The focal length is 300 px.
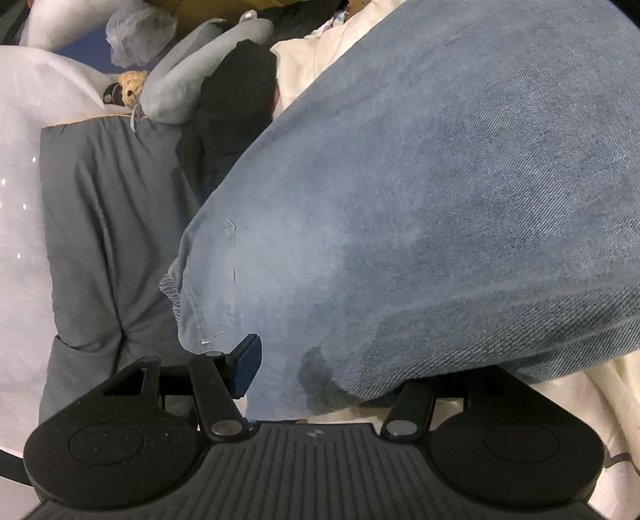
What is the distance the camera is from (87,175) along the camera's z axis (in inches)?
16.83

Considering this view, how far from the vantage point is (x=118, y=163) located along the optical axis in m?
0.45

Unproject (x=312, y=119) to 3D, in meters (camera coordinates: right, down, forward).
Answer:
(-0.008, -0.138, 0.248)

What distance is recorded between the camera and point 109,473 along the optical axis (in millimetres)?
36

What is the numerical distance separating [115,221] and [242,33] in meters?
0.41

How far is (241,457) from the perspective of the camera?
0.05m

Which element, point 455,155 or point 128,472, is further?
point 455,155

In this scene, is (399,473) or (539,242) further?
(539,242)

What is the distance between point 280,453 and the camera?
5.1 cm

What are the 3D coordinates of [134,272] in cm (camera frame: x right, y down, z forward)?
(-36.9, 0.2, 51.0)

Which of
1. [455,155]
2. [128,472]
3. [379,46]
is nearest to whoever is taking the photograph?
[128,472]

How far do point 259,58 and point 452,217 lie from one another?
1.068ft

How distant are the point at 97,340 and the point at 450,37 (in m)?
0.74

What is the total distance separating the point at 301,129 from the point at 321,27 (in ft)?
0.70

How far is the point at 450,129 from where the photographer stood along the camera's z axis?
5.19 inches

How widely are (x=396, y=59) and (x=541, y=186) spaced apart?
0.14 metres

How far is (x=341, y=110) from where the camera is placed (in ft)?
0.72

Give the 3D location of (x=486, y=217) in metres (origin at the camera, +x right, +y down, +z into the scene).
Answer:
(0.074, -0.024, 0.116)

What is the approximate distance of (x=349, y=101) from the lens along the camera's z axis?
8.33 inches

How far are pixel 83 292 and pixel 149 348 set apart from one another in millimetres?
191

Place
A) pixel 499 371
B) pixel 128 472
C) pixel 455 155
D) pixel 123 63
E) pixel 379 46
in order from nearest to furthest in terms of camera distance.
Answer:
1. pixel 128 472
2. pixel 499 371
3. pixel 455 155
4. pixel 379 46
5. pixel 123 63

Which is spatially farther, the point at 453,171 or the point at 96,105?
the point at 96,105

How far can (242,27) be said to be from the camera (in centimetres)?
34.3
